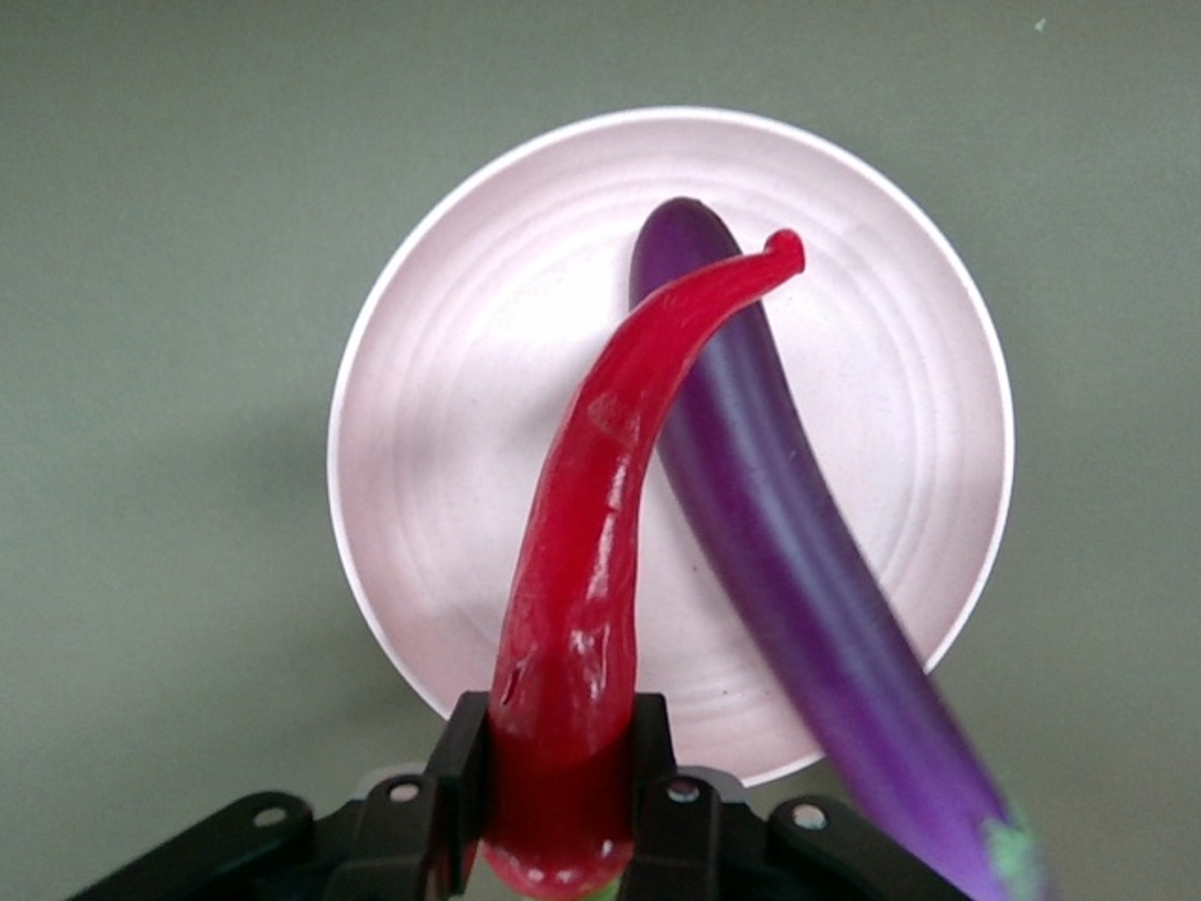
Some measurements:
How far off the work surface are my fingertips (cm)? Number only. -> 6.6
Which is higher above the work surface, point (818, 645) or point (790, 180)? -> point (818, 645)
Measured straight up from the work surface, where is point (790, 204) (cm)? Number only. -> 1.5
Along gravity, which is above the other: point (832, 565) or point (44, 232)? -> point (832, 565)
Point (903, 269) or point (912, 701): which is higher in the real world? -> point (912, 701)
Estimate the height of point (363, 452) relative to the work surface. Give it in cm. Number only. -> 2.0
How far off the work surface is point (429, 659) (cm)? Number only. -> 1.8
